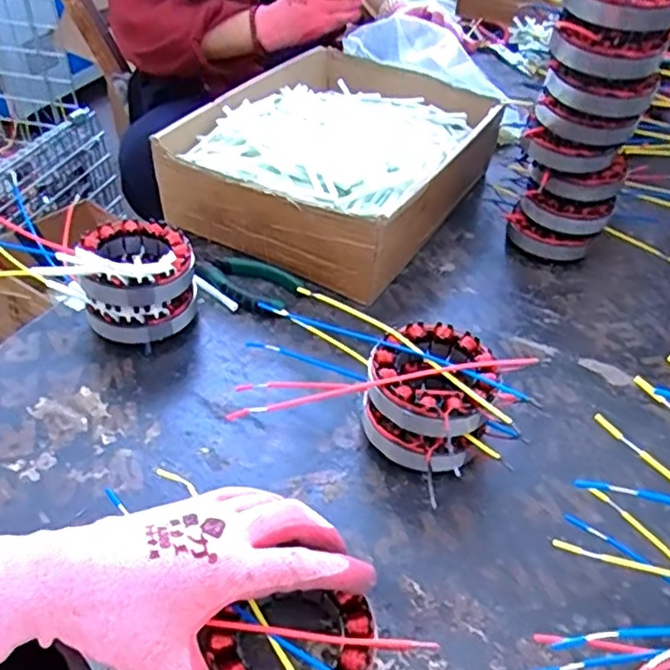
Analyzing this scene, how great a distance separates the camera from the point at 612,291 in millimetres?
607

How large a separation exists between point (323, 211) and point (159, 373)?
0.602 feet

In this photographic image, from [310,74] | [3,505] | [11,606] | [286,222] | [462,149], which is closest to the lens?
[11,606]

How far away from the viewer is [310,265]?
567 millimetres

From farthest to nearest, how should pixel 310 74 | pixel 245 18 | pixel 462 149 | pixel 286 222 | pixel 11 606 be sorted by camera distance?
pixel 245 18, pixel 310 74, pixel 462 149, pixel 286 222, pixel 11 606

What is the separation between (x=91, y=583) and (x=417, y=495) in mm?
217

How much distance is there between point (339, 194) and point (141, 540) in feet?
1.120

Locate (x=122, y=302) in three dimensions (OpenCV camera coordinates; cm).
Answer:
(-15.7, -2.4, 47.5)

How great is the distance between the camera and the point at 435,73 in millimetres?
725

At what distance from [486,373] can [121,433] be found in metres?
0.253

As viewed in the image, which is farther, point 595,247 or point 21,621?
point 595,247

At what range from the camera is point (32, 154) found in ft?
3.847

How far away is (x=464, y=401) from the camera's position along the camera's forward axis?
405 mm

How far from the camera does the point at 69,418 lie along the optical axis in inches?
17.88

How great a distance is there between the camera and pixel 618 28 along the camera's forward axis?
479mm

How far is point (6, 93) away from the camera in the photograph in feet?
4.500

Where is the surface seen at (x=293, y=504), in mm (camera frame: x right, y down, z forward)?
(-22, 90, 341)

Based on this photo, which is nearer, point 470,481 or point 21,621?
point 21,621

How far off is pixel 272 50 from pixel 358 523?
705mm

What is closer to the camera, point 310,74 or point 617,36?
point 617,36

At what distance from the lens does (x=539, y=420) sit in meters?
0.479

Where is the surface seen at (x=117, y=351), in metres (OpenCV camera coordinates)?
(-0.170, 0.013, 0.504)

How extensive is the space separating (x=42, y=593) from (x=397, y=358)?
25.7cm
